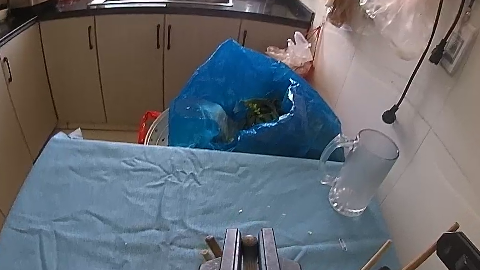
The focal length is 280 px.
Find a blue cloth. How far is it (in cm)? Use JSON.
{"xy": [108, 224], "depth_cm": 40.5}
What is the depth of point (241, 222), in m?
0.460
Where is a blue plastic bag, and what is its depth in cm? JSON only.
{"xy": [207, 114], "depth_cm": 74.8}
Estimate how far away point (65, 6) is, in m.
1.118
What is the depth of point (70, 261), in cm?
34.2
